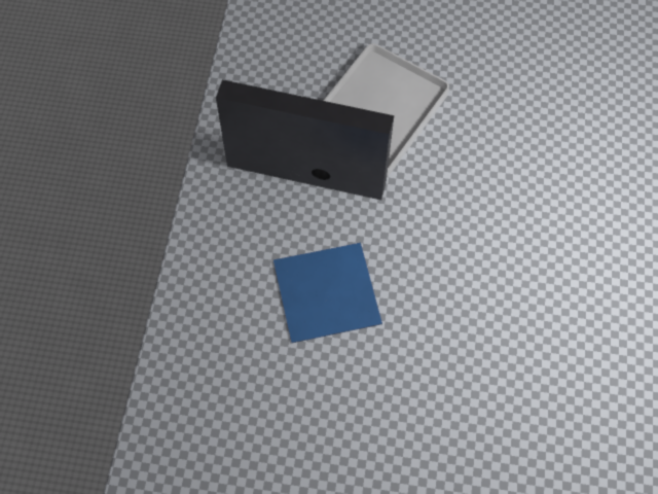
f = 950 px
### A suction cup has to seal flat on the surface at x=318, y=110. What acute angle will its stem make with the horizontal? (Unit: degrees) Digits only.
90

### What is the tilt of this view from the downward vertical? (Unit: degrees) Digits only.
26

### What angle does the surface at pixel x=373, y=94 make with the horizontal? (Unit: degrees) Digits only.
0

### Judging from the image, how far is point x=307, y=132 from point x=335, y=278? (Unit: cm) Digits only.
17.6

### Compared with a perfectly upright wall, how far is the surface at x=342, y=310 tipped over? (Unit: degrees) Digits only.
90

